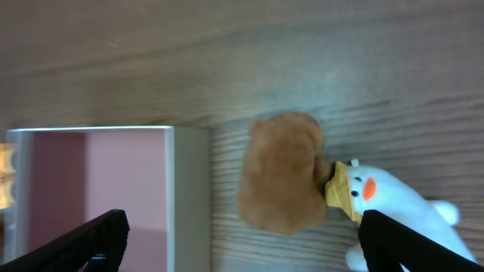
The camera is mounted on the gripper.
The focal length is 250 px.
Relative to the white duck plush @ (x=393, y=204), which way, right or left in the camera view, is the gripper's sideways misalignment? left
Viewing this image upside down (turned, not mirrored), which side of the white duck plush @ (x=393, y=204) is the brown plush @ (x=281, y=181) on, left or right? right
